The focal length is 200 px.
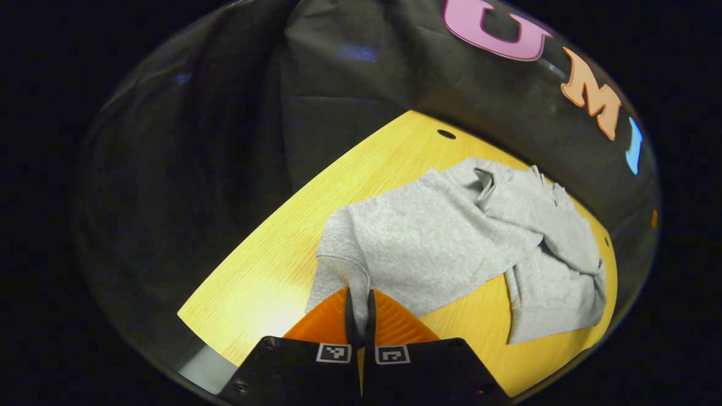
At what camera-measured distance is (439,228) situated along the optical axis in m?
0.216

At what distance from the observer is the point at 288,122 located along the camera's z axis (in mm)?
563

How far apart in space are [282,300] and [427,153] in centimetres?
36.6

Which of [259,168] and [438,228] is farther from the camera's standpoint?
[259,168]

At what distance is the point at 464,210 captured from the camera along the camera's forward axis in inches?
9.29

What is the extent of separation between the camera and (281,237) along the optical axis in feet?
0.617

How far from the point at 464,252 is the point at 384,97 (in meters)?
0.548

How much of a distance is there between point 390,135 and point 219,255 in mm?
670

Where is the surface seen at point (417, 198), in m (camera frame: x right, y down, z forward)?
(0.074, -0.008, 0.250)

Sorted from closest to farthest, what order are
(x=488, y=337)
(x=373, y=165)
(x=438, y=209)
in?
1. (x=488, y=337)
2. (x=438, y=209)
3. (x=373, y=165)

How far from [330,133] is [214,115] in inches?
14.83

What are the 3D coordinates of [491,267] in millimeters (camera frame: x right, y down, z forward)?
(156, 84, 185)

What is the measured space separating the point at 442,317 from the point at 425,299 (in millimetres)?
29

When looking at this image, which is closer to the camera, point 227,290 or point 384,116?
point 227,290

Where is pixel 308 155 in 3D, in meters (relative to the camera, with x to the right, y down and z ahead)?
(-0.188, -0.194, 0.670)

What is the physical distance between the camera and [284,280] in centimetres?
15.4

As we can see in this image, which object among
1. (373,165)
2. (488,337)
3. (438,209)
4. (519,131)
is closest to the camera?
(488,337)

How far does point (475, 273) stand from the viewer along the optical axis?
0.584ft

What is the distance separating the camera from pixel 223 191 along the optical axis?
46.5 centimetres

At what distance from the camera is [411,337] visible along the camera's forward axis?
0.075 meters

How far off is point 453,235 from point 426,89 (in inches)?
20.70

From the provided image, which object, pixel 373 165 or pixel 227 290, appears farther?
pixel 373 165

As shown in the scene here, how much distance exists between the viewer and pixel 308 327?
0.082 metres
